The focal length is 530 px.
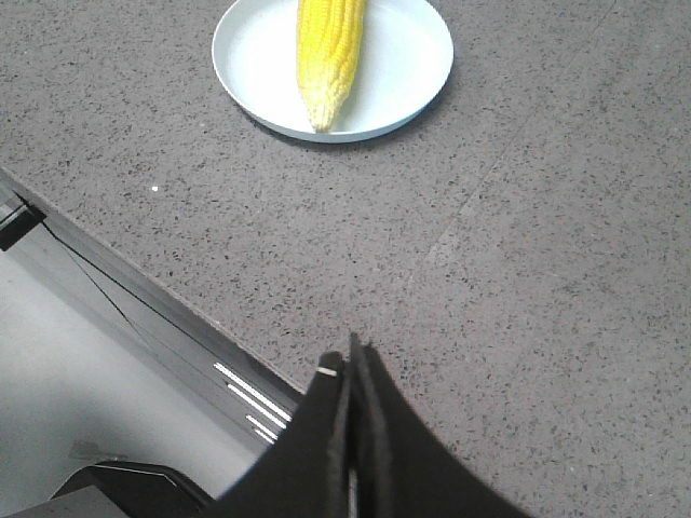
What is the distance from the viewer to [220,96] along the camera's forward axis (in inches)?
16.02

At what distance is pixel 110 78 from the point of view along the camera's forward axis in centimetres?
41.3

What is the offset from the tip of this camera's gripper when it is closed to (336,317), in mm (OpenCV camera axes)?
(-6, 11, 202)

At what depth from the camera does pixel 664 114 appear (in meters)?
0.406

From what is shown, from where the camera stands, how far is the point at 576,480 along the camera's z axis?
276mm

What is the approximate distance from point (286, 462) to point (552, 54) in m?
0.446

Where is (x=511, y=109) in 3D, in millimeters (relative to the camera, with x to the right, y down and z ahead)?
(128, -104, 405)

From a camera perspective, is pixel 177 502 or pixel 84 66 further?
pixel 177 502

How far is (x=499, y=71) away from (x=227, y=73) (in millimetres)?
213

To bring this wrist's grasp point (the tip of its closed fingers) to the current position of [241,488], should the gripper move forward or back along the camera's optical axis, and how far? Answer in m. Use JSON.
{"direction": "back", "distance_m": 0.049}

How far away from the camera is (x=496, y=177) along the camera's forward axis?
37.3cm

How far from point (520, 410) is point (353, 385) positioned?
0.229m

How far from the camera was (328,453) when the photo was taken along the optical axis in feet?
0.247

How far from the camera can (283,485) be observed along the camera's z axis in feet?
0.222

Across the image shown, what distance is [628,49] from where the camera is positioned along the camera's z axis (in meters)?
0.442

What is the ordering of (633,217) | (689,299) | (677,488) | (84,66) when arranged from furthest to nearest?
(84,66) > (633,217) > (689,299) > (677,488)

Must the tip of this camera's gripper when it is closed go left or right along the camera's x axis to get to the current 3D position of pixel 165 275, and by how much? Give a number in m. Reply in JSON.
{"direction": "left", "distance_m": 0.112}

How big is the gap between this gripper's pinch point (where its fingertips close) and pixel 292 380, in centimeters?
19.0

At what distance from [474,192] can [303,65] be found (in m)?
0.147

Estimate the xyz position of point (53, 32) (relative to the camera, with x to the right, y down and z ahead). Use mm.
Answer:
(-235, -174, 437)

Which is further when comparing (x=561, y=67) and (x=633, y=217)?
(x=561, y=67)

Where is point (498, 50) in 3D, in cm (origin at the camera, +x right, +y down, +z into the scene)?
(12.8, -16.1, 43.9)

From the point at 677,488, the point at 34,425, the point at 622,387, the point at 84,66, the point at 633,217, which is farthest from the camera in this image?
the point at 34,425

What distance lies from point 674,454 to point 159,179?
0.349 metres

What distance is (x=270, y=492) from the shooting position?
0.066 meters

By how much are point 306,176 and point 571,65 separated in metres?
0.239
